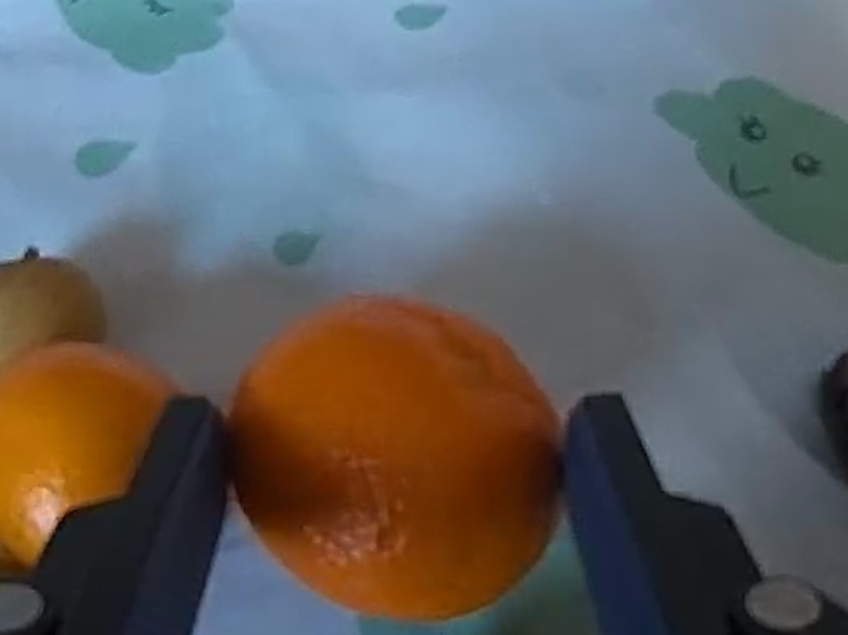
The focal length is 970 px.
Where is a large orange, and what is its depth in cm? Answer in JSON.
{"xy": [389, 437], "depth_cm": 11.2}
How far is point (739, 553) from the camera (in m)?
0.086
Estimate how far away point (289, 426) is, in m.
0.114
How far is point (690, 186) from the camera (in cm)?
19.4
